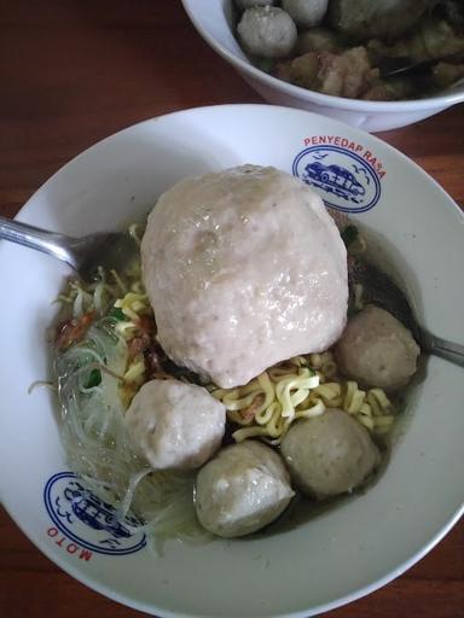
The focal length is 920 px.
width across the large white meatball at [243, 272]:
8 cm.
